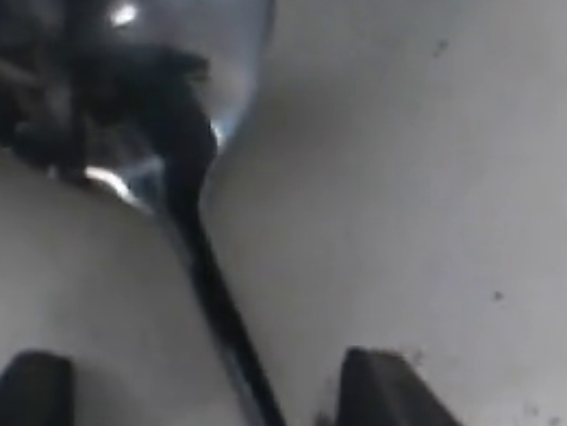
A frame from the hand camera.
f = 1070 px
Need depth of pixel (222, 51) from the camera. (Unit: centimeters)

About 10.7 cm.

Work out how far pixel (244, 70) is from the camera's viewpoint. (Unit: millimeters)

Maybe 109 mm.

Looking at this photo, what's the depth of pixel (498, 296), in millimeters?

I'd say 131 mm.

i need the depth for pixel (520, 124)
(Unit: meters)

0.124 m, roughly.

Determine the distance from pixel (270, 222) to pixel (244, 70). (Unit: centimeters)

It comes to 2.1 cm.

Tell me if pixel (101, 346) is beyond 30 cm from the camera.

No.

